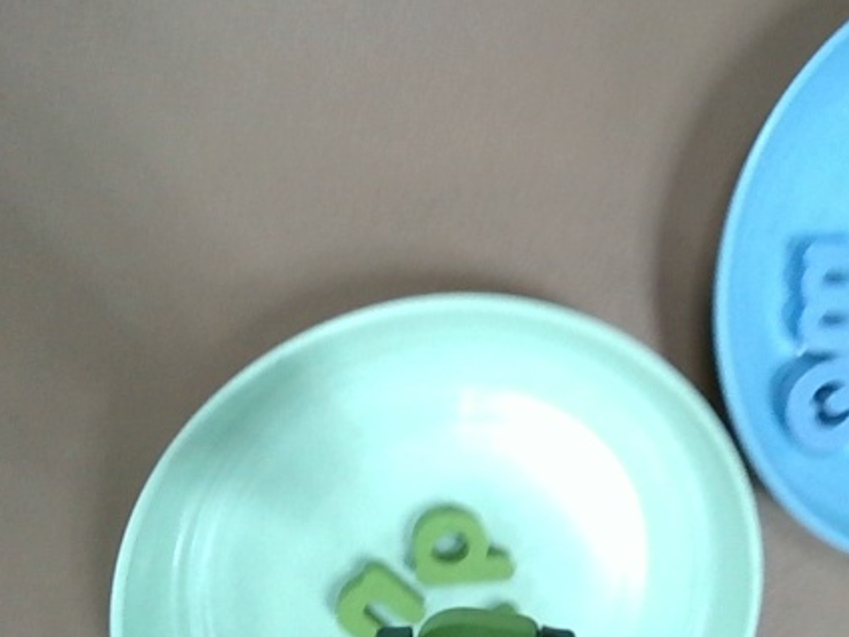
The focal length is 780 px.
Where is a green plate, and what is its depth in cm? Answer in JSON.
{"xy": [509, 407], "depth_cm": 24.5}
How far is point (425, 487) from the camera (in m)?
0.25
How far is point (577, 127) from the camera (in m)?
0.24
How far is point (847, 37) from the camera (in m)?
0.22
